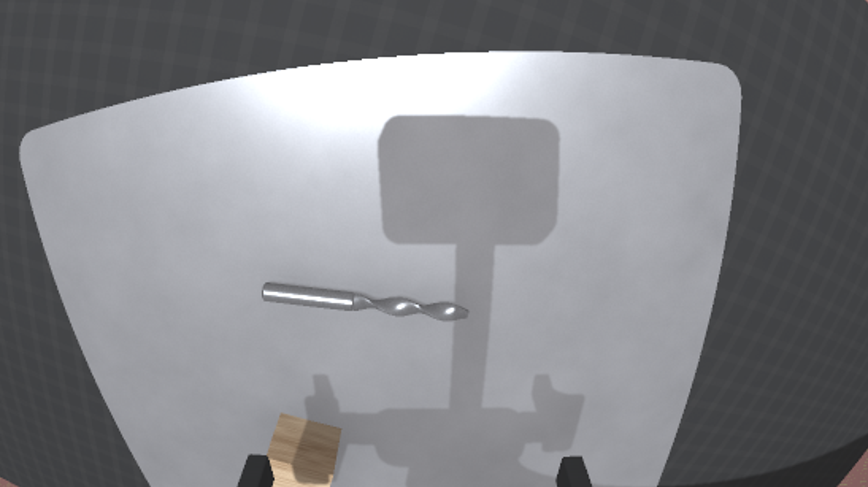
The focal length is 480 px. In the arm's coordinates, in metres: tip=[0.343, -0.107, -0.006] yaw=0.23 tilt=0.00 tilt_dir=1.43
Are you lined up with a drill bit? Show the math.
Drill bit: at (357, 302)
Where the gripper would land: (415, 341)
Error right in the image: about -0.024 m
Error up in the image: about 0.023 m
Image right, in the arm's axes = (cos(yaw), sin(yaw)) = (cos(0.23), sin(0.23)) = (0.974, 0.228)
Image up, in the arm's axes = (-sin(yaw), cos(yaw)) = (-0.228, 0.974)
Move = error right * image right + error up * image up = -0.024 * (0.974, 0.228) + 0.023 * (-0.228, 0.974) = (-0.029, 0.017) m
Target = tip + move = (0.343, -0.107) + (-0.029, 0.017) = (0.314, -0.090) m
Distance to move = sqrt((-0.029)^2 + 0.017^2) = 0.034 m
Lined up (within 0.02 m)? 0.034 >= 0.02, so no
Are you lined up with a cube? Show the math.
Cube: at (302, 462)
Where the gripper would land: (415, 341)
Error right in the image: about -0.053 m
Error up in the image: about -0.050 m
Image right, in the arm's axes = (cos(yaw), sin(yaw)) = (cos(0.23), sin(0.23)) = (0.974, 0.228)
Image up, in the arm's axes = (-sin(yaw), cos(yaw)) = (-0.228, 0.974)
Move = error right * image right + error up * image up = -0.053 * (0.974, 0.228) + (-0.050) * (-0.228, 0.974) = (-0.040, -0.061) m
Target = tip + move = (0.343, -0.107) + (-0.040, -0.061) = (0.303, -0.168) m
Distance to move = sqrt((-0.040)^2 + (-0.061)^2) = 0.073 m
Lined up (within 0.02 m)? 0.073 >= 0.02, so no
